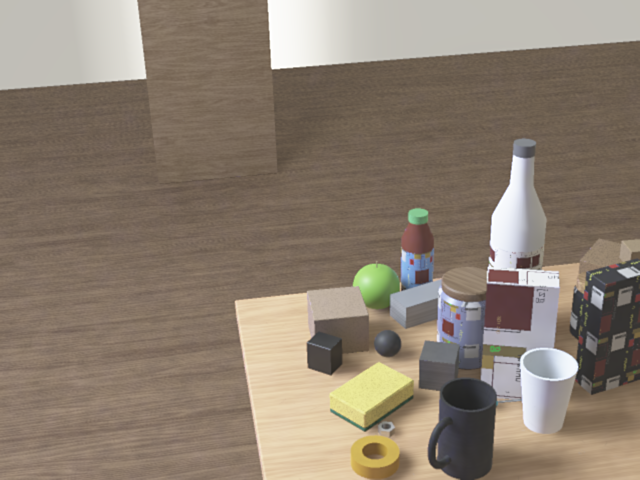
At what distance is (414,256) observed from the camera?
146.6 cm

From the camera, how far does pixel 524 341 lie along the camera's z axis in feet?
4.015

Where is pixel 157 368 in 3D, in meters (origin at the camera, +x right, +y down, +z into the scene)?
(-0.511, 0.404, 2.956)

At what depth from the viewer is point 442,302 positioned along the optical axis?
1.305 m

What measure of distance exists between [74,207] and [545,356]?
10.324 ft

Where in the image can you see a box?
[516,323]

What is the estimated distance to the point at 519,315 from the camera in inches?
47.54

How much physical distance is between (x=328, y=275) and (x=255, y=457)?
1.020 metres

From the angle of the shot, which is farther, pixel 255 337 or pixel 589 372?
pixel 255 337

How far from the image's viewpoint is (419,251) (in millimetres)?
1461

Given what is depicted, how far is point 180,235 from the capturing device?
377.7 cm

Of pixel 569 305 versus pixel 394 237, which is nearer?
pixel 569 305

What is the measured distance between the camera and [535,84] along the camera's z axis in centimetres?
533.8

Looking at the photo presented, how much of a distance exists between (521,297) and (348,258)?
237.3 centimetres

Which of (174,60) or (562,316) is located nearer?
(562,316)

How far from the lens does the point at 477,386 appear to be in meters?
1.142

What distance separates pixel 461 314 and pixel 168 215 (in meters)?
2.792

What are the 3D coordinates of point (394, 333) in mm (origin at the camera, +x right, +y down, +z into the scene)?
(107, 135, 1355)
